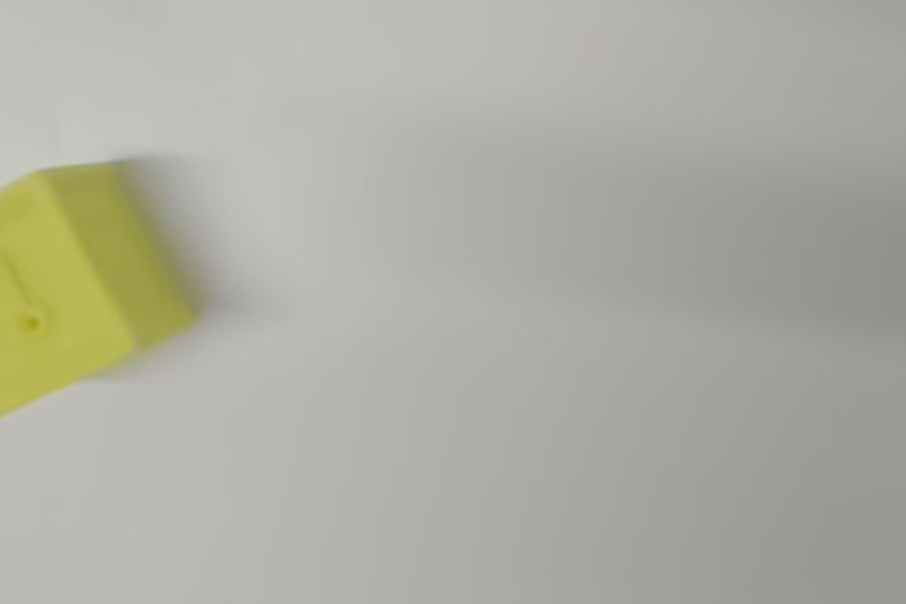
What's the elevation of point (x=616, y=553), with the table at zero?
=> 0.0 cm
